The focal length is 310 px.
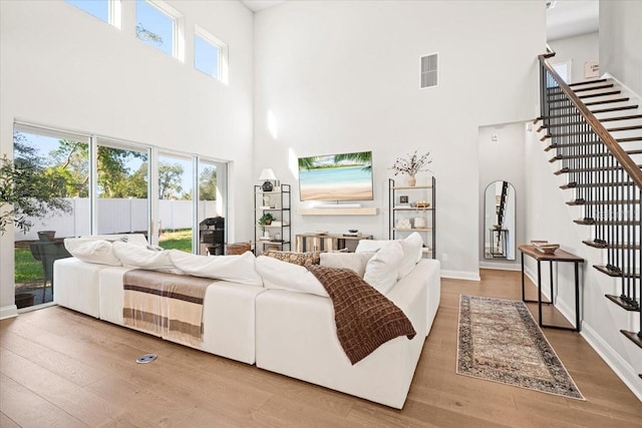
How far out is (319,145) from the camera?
262 inches

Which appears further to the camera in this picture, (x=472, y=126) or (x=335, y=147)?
(x=335, y=147)

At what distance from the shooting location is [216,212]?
21.9 ft

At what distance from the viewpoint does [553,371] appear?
2287mm

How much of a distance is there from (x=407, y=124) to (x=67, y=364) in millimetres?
5669

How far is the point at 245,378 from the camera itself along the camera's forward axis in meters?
2.18

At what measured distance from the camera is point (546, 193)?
4.32 m

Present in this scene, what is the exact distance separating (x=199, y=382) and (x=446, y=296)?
131 inches

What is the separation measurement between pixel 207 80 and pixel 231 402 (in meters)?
5.97

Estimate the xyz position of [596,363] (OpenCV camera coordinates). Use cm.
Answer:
(212, 115, 242)

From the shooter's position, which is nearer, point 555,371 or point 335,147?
point 555,371

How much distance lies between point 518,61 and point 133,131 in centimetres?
617

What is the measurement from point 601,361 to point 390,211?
3.78 meters

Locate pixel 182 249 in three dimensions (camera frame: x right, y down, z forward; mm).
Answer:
(-2608, 659, 5895)

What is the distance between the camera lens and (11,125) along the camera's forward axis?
3.54 m

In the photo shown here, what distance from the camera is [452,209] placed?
5.48 metres

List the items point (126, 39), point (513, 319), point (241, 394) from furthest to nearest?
point (126, 39), point (513, 319), point (241, 394)

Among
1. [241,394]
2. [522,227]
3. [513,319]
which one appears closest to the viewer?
[241,394]

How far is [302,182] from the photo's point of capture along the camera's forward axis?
6707mm

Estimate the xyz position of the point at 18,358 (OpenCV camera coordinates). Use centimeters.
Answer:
(-236, 113, 246)

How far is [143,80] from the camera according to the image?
5.00 meters

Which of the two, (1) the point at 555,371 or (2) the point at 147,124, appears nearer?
(1) the point at 555,371

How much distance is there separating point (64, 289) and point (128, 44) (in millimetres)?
3648
